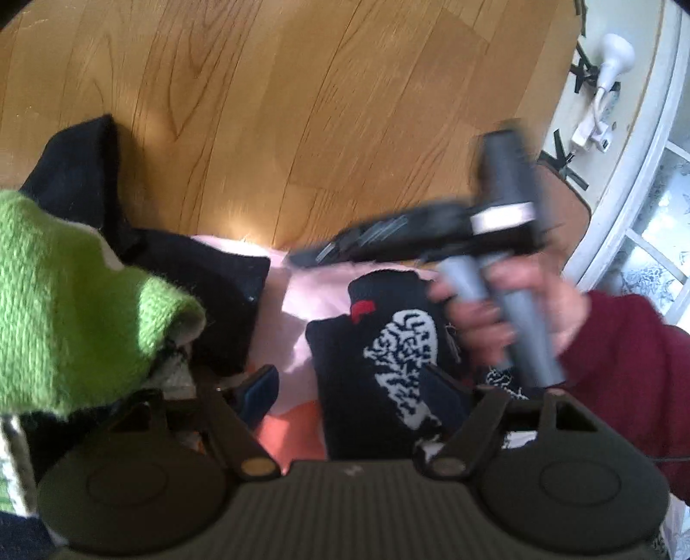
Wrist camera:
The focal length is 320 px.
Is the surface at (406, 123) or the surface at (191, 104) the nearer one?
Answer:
The surface at (191, 104)
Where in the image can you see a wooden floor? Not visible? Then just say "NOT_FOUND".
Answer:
(268, 107)
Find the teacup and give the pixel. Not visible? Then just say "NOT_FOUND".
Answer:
NOT_FOUND
